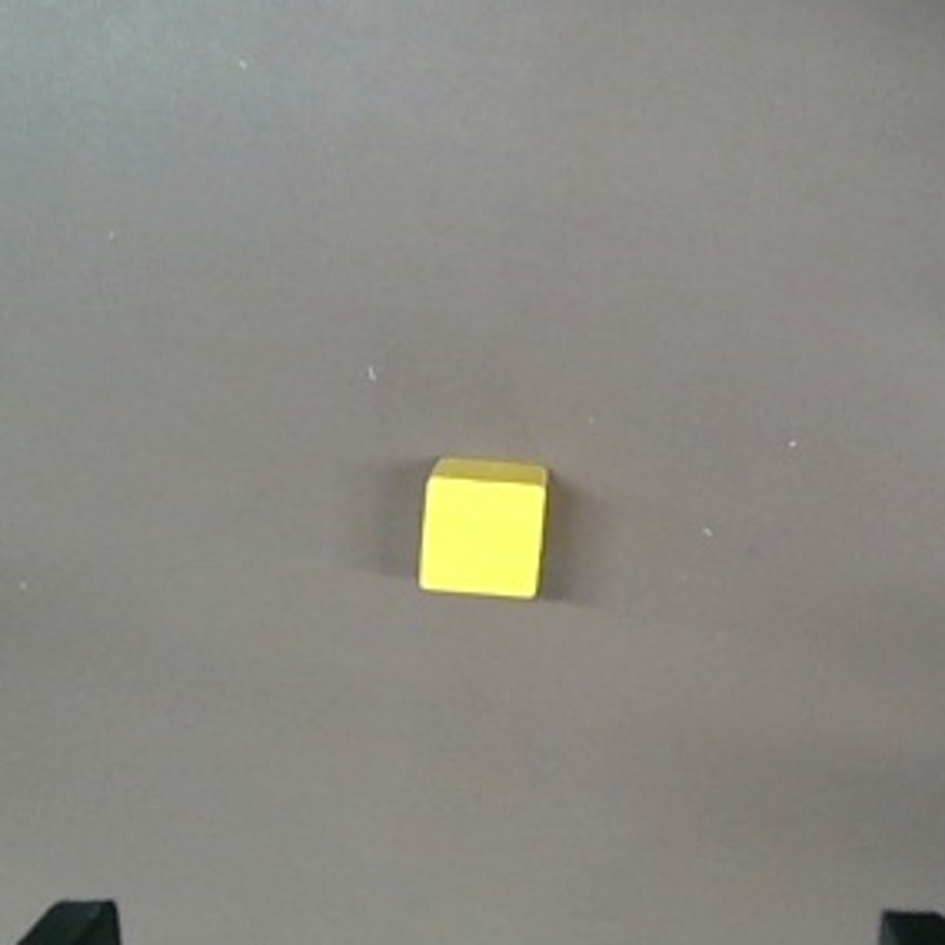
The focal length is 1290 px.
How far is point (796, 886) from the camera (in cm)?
62.5
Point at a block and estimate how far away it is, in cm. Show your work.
Position in the image: (484, 530)
Endpoints: (478, 597), (489, 461)
Apparent span = sqrt((489 - 478)^2 + (597 - 461)^2) = 136 px
Physical span ≈ 5.9 cm
Depth = focal length * physical span / apparent span = 1290 * 5.9 / 136 = 56.0 cm
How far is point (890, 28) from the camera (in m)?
0.55
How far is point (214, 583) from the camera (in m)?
0.60
